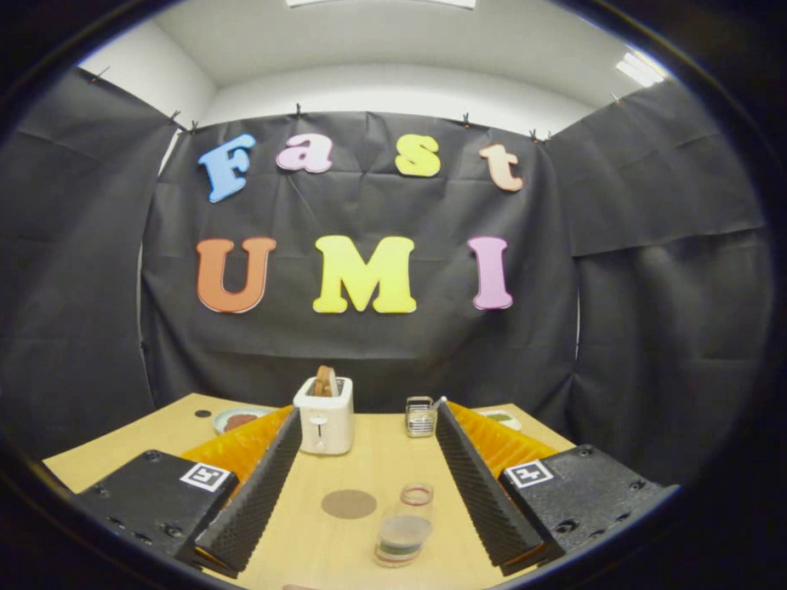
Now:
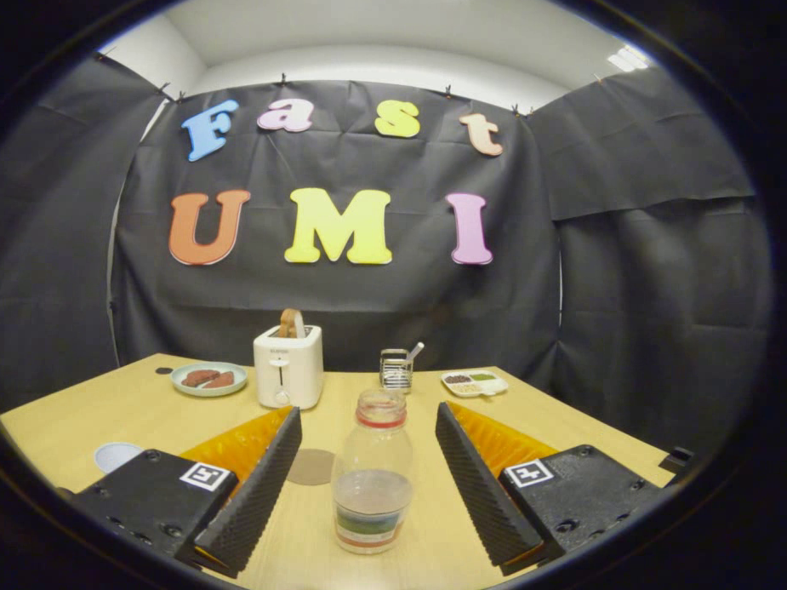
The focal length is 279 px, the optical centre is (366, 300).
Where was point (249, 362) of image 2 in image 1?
[283, 406]
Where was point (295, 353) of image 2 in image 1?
[332, 412]
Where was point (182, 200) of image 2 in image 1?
[207, 246]
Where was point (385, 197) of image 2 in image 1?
[409, 243]
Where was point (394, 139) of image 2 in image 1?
[415, 179]
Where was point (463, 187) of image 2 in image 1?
[484, 229]
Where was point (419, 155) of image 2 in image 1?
[441, 195]
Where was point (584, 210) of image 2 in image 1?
[603, 247]
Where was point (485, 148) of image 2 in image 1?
[505, 184]
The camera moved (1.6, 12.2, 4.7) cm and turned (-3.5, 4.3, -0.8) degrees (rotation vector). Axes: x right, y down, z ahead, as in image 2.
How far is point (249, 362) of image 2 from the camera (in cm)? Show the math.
Match in image 1: (283, 406)
Lens distortion: too large to triangulate
Estimated depth ≈ 82.1 cm
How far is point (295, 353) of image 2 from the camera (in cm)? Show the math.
Match in image 1: (332, 412)
Lens distortion: too large to triangulate
Estimated depth ≈ 49.5 cm
